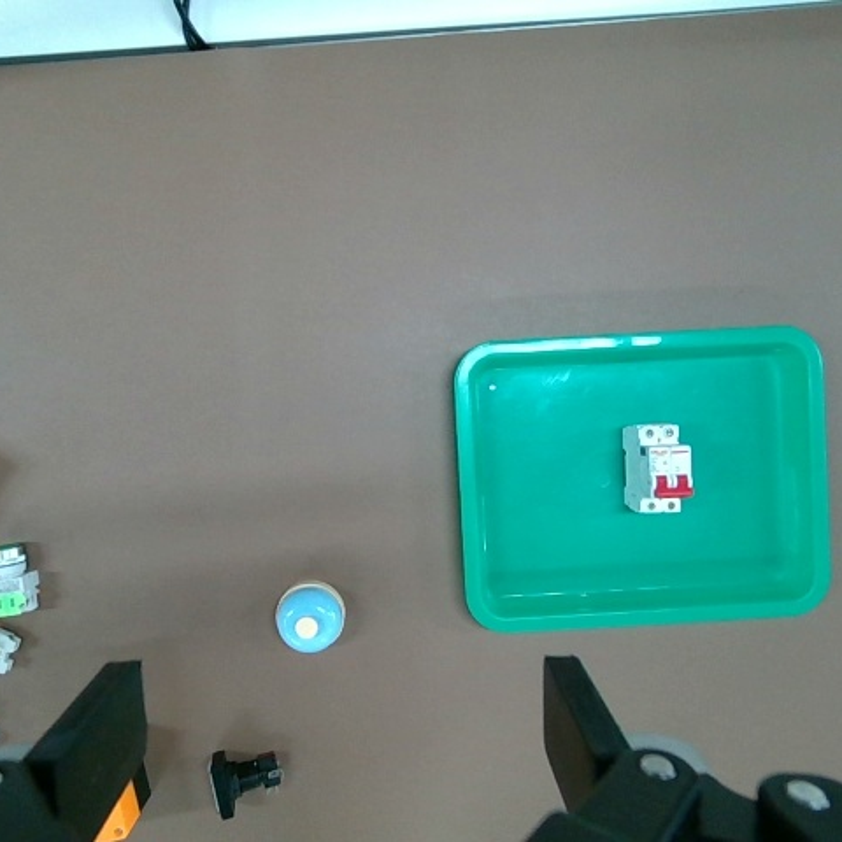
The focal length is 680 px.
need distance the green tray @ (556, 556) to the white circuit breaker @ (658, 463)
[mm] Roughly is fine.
~133 mm.

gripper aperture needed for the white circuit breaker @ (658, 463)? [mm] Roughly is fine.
~58 mm.

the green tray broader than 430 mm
No.

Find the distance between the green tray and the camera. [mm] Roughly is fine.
~642 mm.

